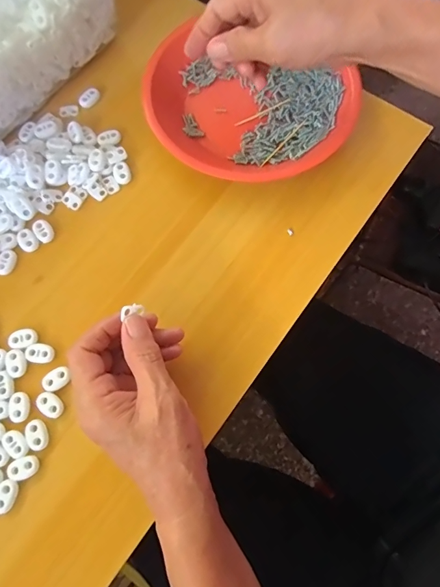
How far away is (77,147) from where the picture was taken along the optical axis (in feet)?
1.241

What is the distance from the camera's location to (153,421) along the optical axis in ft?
0.803

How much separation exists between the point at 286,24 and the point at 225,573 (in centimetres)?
37.1

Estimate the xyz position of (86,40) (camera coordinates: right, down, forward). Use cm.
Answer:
(-12.7, -24.1, 38.8)

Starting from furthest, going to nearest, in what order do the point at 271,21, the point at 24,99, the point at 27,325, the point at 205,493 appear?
the point at 24,99
the point at 27,325
the point at 271,21
the point at 205,493

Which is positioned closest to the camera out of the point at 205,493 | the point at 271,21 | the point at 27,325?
the point at 205,493

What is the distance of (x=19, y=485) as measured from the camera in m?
0.297

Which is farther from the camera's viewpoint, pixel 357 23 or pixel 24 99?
pixel 24 99

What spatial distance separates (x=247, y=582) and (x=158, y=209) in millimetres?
295

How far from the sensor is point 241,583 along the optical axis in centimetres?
26.5

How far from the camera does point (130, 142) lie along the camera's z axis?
0.385 metres

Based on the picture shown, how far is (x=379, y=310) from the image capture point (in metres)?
0.872

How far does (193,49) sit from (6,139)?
0.197 metres

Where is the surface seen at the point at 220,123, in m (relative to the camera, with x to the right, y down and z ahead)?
(0.001, -0.164, 0.391)

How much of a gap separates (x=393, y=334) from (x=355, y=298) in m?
0.110

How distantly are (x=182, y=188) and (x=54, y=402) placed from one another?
0.682 ft

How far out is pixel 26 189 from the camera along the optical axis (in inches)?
14.13

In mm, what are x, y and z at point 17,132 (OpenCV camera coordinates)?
(-195, -156, 392)

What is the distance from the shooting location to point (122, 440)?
245mm

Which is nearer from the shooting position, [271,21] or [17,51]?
[271,21]

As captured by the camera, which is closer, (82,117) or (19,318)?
(19,318)

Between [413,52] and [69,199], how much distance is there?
29.7 centimetres

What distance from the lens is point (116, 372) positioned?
0.286 m
